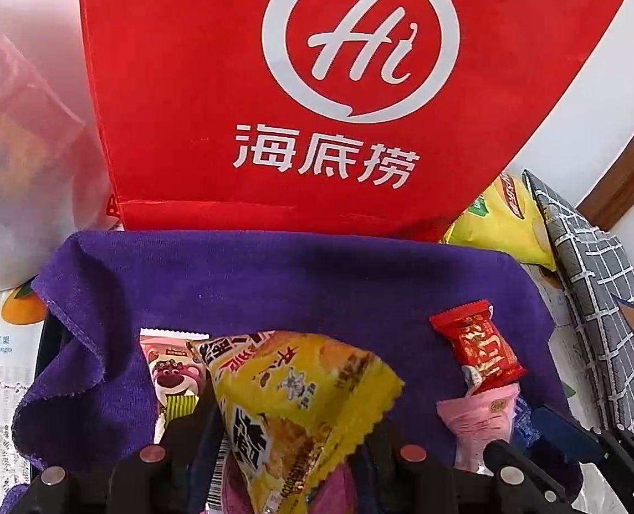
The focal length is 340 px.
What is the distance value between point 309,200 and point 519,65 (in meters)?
0.139

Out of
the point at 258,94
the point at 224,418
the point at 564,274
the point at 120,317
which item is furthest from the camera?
the point at 564,274

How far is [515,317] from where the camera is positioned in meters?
0.236

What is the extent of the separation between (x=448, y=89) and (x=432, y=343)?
0.530 feet

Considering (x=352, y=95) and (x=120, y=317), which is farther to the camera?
(x=120, y=317)

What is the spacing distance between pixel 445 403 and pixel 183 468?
175 mm

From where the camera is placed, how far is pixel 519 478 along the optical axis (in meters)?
0.059

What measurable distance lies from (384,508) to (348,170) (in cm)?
15.5

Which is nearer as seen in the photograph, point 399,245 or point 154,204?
point 154,204

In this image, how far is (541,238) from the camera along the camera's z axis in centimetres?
30.7

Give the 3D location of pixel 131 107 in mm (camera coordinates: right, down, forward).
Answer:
(-78, -69, 123)

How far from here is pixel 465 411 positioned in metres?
0.177

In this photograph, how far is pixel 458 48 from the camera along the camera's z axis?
121mm

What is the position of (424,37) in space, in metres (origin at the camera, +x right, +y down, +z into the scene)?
(0.047, -0.094, 0.118)

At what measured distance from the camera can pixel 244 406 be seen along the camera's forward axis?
8.4 centimetres

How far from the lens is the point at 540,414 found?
17.7cm

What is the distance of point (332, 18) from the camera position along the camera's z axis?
10.9 cm
